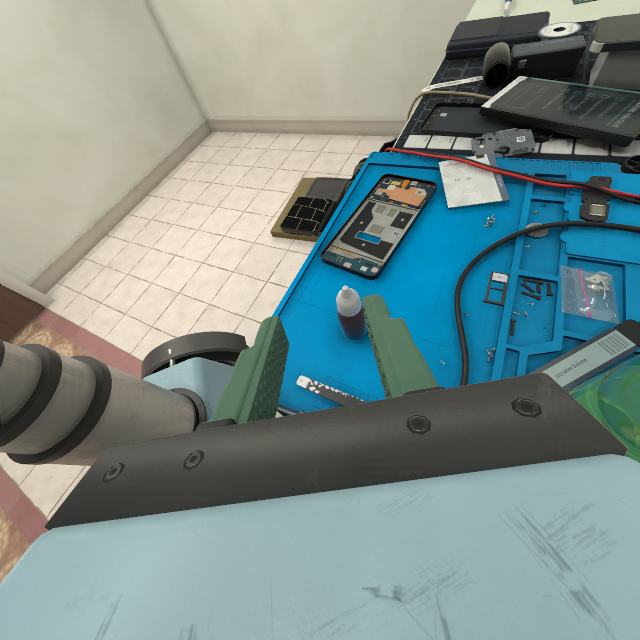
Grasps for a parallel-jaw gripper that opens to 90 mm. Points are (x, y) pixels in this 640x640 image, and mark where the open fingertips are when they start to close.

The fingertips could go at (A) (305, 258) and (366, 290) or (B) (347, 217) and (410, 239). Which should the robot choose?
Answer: B

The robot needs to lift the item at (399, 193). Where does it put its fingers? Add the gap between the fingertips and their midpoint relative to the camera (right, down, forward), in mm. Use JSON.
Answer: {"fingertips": [[351, 212], [414, 234]], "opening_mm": 90, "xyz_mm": [74, -119, 333]}

